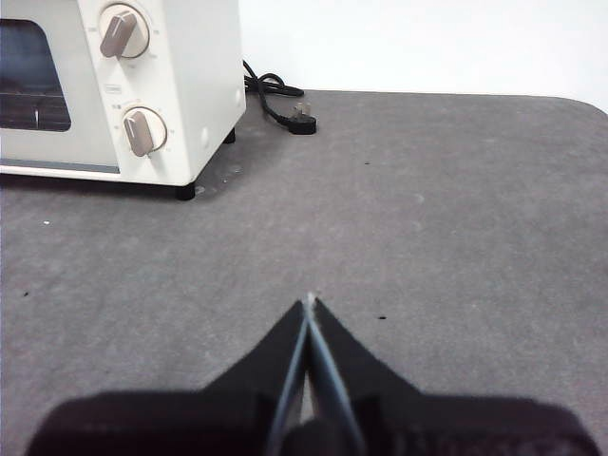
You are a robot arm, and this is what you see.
Pixel (488, 342) and pixel (431, 211) differ in depth, and the closer of them is pixel (488, 342).
From where the picture was taken, pixel (237, 328) is about 11.0 in away.
The range from the camera to pixel (445, 320) is 11.4 in.
The depth of pixel (186, 174) is 14.8 in.
By my estimate, pixel (294, 48) is 27.5 in from the camera.
Measured from the camera, pixel (511, 431) is 2.1 in away.
